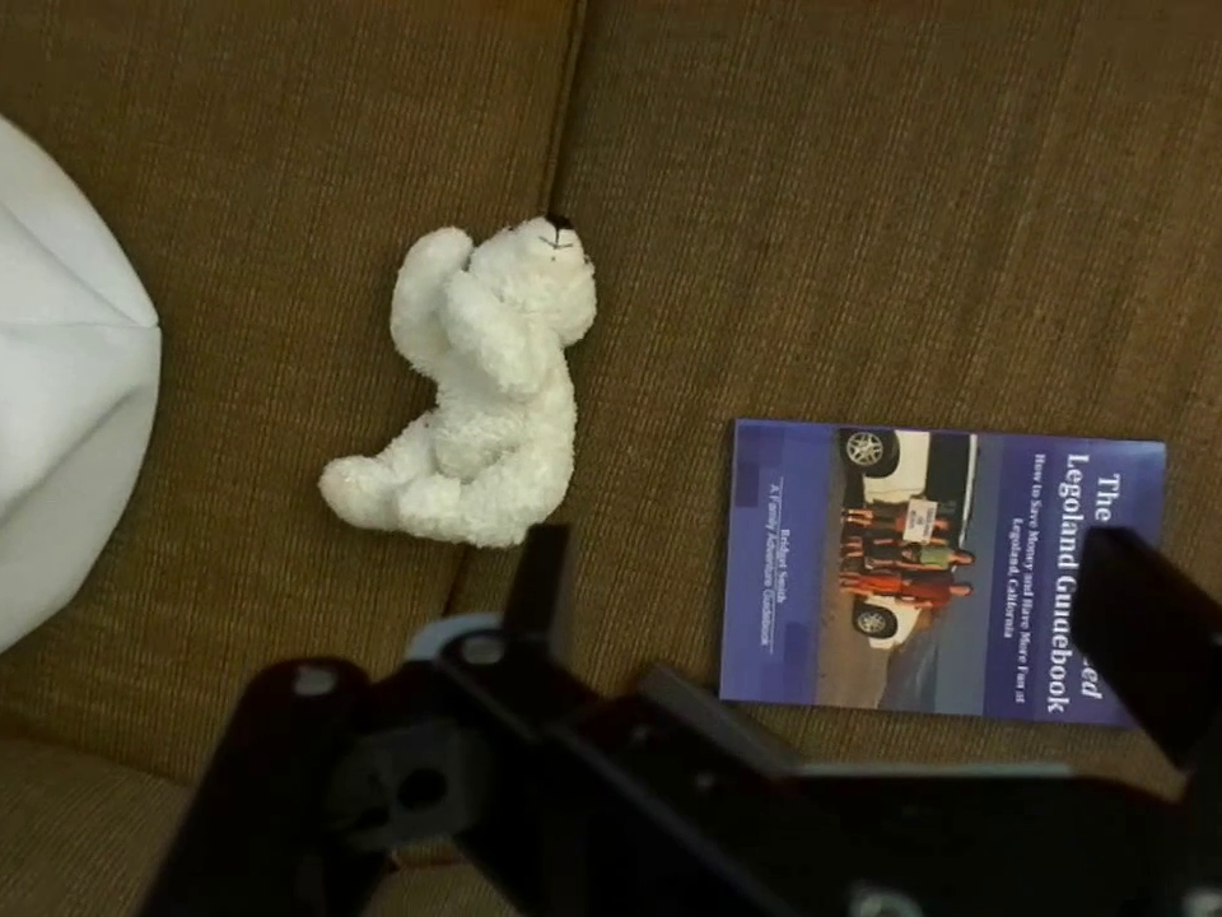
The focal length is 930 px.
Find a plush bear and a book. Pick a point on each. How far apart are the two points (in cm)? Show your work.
Plush bear: pixel (463, 482), depth ≈ 48.3 cm
Book: pixel (905, 530), depth ≈ 50.2 cm
Difference in the image plane ≈ 23.5 cm
Depth difference = 50.2 − 48.3 = 1.9 cm
Total distance = √(difference in the image plane² + depth difference²) = √(23.5² + 1.9²) = 23.6 cm
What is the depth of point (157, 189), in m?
0.511
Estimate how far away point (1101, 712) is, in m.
0.500
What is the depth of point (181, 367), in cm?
51.4
